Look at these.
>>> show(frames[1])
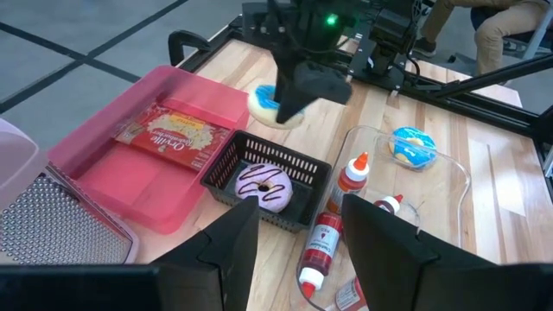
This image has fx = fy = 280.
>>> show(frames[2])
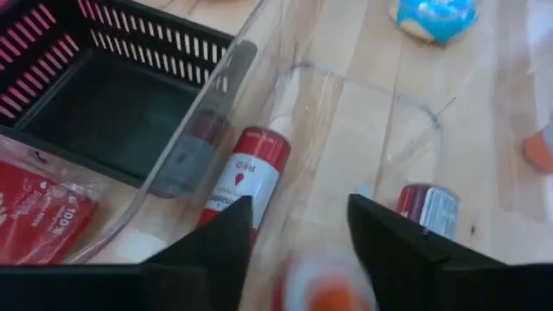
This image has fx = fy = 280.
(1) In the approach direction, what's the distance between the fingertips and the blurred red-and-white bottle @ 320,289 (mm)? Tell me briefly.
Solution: It's 42 mm.
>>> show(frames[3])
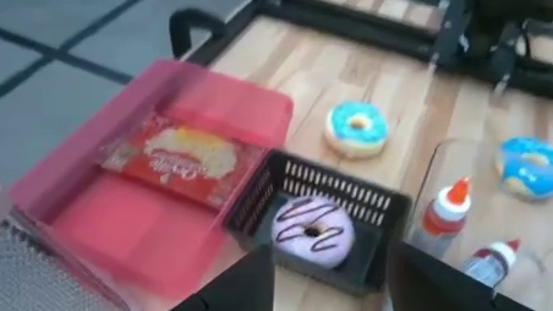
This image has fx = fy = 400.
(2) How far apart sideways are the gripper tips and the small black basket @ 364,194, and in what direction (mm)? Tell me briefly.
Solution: It's 57 mm to the right.
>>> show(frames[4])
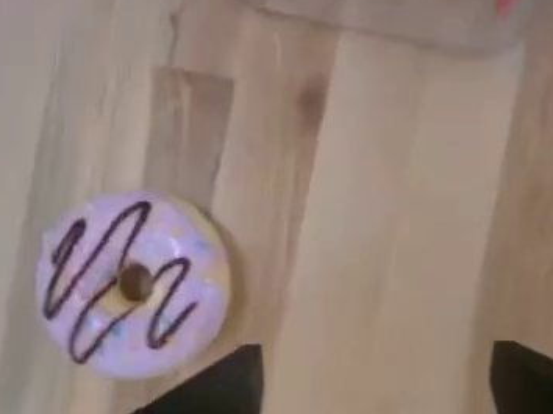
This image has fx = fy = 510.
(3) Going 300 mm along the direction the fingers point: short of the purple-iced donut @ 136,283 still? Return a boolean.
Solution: false
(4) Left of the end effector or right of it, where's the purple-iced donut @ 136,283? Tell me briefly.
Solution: left
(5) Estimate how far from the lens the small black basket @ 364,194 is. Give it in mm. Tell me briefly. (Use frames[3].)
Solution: 414 mm.
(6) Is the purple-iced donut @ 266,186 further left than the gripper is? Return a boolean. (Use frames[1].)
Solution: true
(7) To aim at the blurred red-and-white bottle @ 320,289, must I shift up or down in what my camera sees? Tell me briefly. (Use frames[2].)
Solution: Move the hand down.
